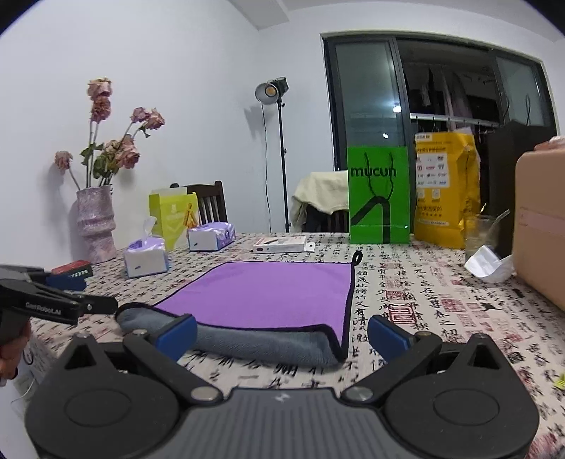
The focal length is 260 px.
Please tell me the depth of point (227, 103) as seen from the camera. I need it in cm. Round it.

155 centimetres

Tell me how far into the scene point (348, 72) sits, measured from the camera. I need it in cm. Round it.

186 centimetres

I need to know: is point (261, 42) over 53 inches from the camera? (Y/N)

Y

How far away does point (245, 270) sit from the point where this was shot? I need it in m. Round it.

0.52 metres

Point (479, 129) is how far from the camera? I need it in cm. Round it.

219 centimetres

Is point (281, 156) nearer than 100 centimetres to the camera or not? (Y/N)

N

